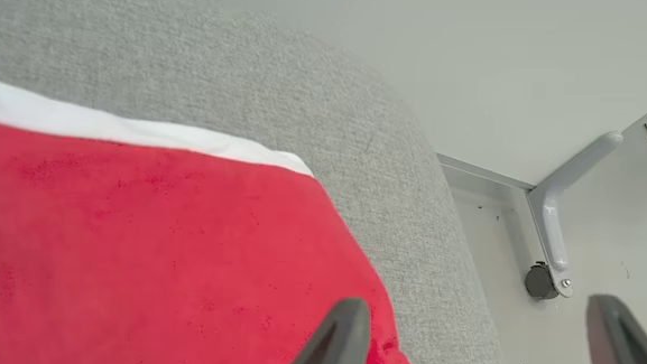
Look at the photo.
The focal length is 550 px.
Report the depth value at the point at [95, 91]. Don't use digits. twenty-three centimetres
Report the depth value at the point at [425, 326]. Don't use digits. twenty-four centimetres
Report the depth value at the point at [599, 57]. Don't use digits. seventy-four centimetres
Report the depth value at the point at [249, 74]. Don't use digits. twenty-eight centimetres
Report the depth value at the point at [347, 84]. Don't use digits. thirty-two centimetres
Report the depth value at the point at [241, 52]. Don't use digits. twenty-nine centimetres
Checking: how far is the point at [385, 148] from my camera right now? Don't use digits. thirty centimetres
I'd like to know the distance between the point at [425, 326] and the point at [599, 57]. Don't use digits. sixty-five centimetres
